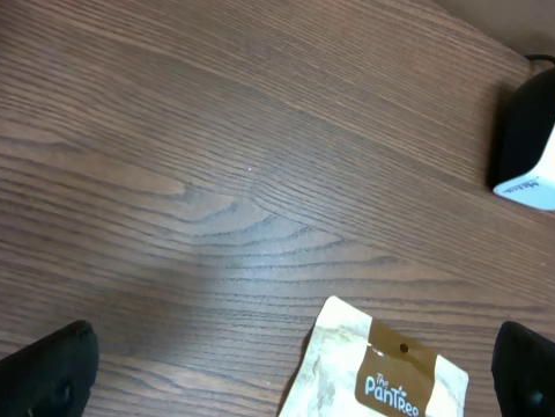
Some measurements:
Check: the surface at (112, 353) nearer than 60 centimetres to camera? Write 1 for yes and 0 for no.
1
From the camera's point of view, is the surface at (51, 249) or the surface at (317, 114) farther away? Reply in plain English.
Looks like the surface at (317, 114).
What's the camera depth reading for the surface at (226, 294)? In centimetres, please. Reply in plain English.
Close to 27.4 centimetres.
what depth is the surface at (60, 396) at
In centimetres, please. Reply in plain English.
That's 8.0 centimetres.
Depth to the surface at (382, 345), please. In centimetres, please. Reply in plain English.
Somewhere near 29.7 centimetres.
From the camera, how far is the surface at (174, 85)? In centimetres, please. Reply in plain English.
27.9 centimetres, roughly.
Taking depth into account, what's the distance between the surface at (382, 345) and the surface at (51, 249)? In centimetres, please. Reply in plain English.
Straight line: 24.8 centimetres.
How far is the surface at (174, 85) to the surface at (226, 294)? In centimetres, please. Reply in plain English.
~15.8 centimetres
